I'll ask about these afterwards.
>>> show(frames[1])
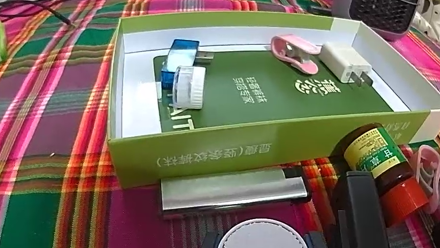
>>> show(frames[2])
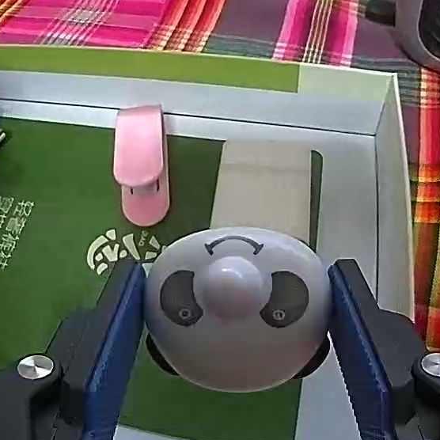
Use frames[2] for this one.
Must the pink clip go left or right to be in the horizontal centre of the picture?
right
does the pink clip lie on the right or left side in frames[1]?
right
